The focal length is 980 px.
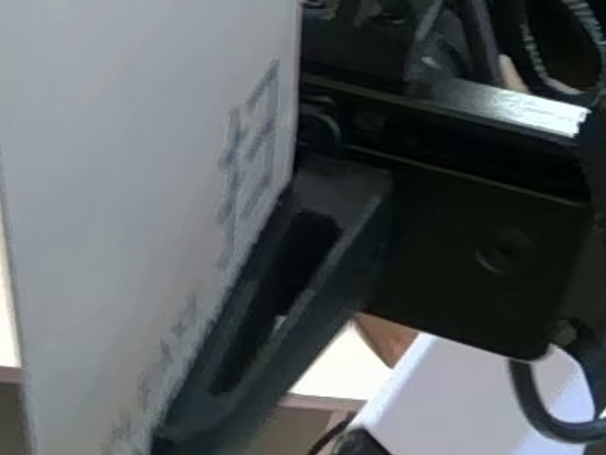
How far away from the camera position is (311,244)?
0.175 meters

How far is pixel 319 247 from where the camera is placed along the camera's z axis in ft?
0.576

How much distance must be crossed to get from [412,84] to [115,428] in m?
0.092

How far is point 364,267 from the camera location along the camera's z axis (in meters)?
0.181

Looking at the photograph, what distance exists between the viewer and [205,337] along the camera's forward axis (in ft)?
0.497

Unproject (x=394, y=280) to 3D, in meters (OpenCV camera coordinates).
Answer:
(0.018, 0.010, 0.203)

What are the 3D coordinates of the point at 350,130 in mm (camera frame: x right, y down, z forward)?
(9, -19, 188)

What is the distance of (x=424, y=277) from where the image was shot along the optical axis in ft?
0.662

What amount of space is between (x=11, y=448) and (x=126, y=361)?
1214 millimetres

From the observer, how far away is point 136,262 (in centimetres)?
11.9

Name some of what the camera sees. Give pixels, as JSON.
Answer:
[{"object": "sign", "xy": [129, 75]}]

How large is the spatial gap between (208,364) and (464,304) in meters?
0.071

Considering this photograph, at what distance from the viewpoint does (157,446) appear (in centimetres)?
13.9

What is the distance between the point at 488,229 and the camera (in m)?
0.193
